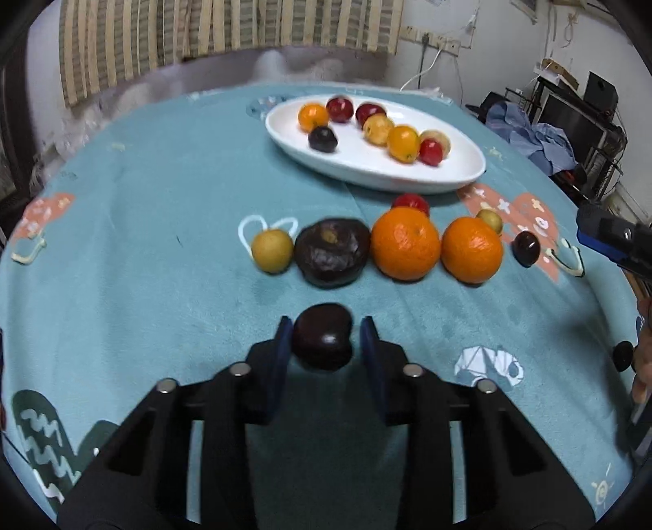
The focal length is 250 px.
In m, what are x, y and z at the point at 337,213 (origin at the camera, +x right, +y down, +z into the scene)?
(0.008, -0.033, 0.185)

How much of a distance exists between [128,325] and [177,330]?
0.036 m

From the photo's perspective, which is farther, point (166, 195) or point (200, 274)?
point (166, 195)

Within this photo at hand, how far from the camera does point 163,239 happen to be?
0.154 meters

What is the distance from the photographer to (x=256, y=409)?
0.062m

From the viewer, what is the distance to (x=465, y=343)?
0.123 metres

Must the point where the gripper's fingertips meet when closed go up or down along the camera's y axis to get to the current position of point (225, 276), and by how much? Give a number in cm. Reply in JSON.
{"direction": "up", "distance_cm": 2.4}

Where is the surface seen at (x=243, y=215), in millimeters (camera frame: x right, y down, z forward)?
(-62, -33, 178)

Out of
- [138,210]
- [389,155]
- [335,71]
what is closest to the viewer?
[138,210]

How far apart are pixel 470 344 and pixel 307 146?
23.4 cm

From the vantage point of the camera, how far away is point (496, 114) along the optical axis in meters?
0.788

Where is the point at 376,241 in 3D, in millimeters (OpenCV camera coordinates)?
(29, -10, 141)

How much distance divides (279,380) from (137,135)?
1.427 ft

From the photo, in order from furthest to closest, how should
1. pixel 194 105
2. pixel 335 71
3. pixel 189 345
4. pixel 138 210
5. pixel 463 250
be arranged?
pixel 335 71, pixel 194 105, pixel 138 210, pixel 463 250, pixel 189 345

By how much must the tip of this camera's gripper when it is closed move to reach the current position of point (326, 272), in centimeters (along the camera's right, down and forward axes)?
(0.0, -2.7, 0.3)

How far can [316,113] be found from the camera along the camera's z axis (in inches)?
10.03

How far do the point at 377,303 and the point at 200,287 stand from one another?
105 mm

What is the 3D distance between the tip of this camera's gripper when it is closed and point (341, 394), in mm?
39

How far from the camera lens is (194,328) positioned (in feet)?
0.386

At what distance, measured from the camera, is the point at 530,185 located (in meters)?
0.263

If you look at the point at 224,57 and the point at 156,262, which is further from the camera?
the point at 224,57

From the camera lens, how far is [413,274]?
0.456ft

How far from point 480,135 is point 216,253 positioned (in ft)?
1.571

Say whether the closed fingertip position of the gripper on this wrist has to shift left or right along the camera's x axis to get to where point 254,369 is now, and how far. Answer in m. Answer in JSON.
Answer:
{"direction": "left", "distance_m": 0.025}

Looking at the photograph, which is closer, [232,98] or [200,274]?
[200,274]

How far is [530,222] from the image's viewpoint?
21.0cm

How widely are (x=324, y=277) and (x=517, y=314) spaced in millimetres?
141
